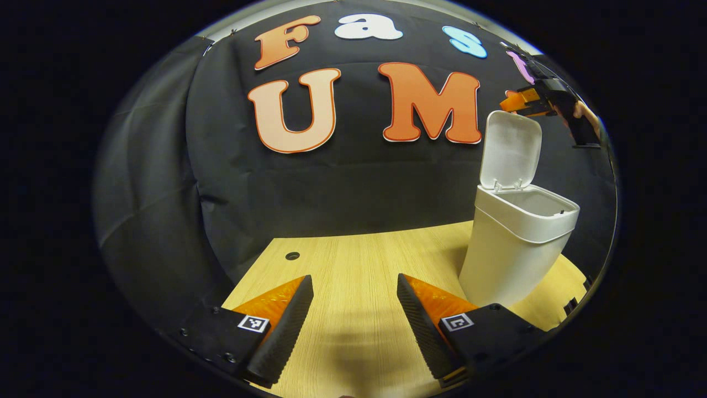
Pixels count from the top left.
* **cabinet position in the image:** not in view
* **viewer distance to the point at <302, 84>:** 375 millimetres
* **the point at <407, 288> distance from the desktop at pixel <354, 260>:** 437 millimetres
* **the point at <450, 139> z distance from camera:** 456 millimetres
